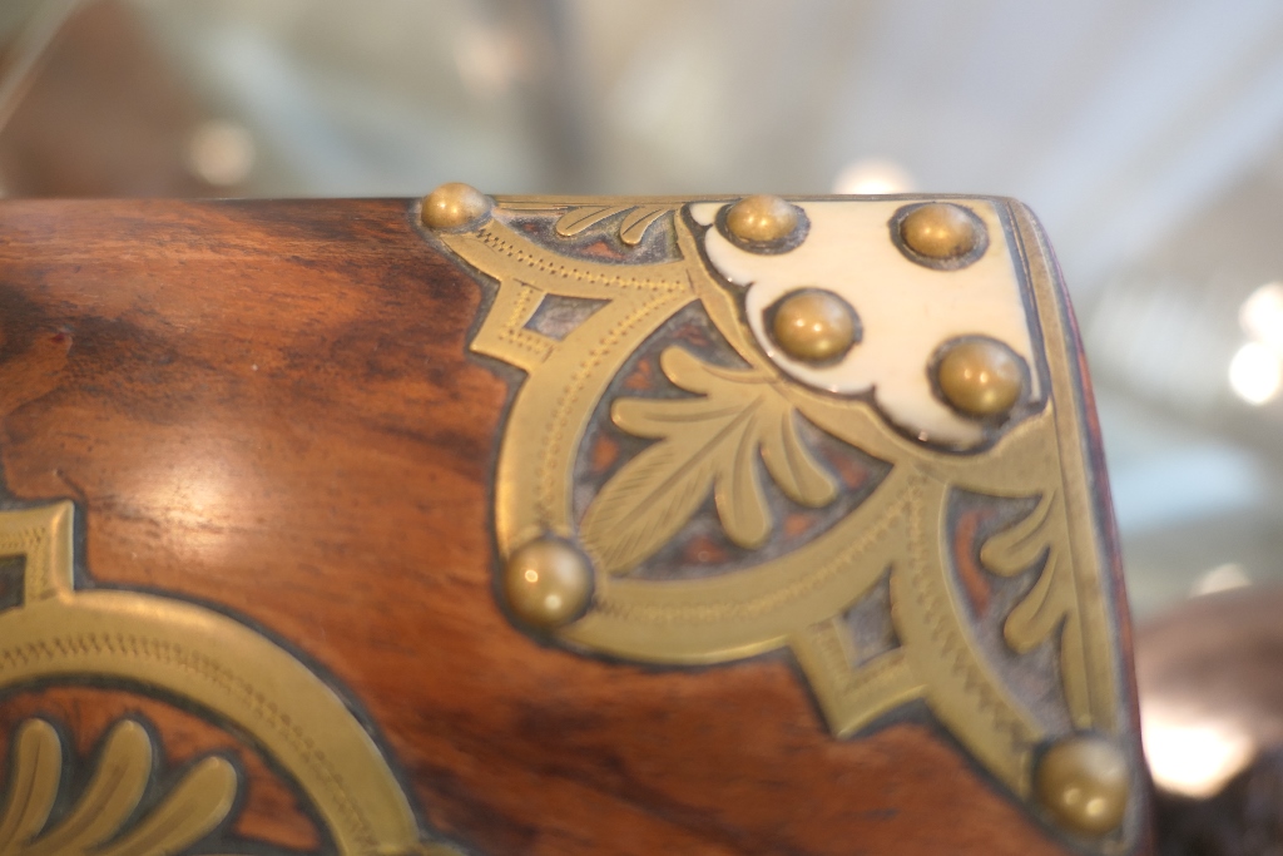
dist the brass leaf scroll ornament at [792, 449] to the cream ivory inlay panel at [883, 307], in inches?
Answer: roughly 0.5 inches
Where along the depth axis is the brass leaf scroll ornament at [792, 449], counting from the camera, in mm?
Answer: Depth: 93 millimeters.
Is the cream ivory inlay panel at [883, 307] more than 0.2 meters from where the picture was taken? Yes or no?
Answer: no
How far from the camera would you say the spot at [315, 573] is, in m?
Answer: Roughly 0.090 meters from the viewpoint.
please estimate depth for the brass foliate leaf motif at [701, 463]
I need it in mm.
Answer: It's 92 millimeters away.
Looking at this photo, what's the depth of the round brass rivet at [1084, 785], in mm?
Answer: Close to 85 millimeters.
